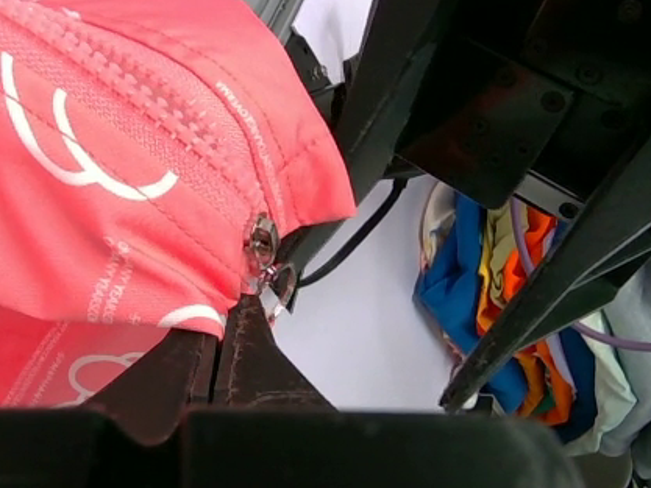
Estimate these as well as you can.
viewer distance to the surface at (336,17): 592 mm
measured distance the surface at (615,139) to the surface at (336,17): 462 mm
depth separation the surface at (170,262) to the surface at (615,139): 58 mm
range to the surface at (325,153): 152 mm
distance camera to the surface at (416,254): 702 mm
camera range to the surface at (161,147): 125 mm
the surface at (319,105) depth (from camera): 428 mm
